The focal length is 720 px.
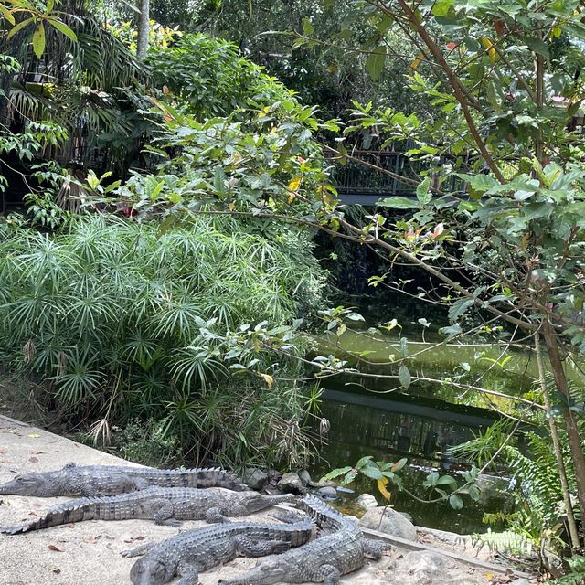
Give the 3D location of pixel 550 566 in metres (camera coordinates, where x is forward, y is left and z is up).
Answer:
(3.62, -1.30, -1.38)

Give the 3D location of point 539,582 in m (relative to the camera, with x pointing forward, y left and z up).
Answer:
(3.61, -1.24, -1.46)

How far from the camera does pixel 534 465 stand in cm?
387

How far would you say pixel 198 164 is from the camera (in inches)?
106

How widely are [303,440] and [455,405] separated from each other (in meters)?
2.38

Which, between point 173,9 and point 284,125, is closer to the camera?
point 284,125

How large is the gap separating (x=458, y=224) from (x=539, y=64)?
72 cm

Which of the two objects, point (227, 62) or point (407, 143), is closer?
point (227, 62)

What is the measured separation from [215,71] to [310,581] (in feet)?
24.8

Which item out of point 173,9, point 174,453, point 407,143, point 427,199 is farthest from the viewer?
point 173,9

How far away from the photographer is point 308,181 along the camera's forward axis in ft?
9.51

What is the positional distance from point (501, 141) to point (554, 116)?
44 centimetres

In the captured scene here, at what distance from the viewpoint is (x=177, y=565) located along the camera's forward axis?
11.1 ft

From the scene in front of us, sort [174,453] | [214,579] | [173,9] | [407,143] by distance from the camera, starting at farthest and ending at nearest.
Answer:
[173,9], [407,143], [174,453], [214,579]

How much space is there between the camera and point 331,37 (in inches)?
98.6

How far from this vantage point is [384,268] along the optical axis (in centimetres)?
1680

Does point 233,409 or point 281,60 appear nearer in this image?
point 233,409

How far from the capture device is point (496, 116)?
85.0 inches

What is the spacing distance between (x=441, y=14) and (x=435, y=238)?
2.96ft

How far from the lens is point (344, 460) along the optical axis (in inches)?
264

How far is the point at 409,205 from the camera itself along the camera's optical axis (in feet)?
6.57

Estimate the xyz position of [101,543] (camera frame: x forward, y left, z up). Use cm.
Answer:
(370, 98, -129)

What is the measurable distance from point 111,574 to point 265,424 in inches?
112
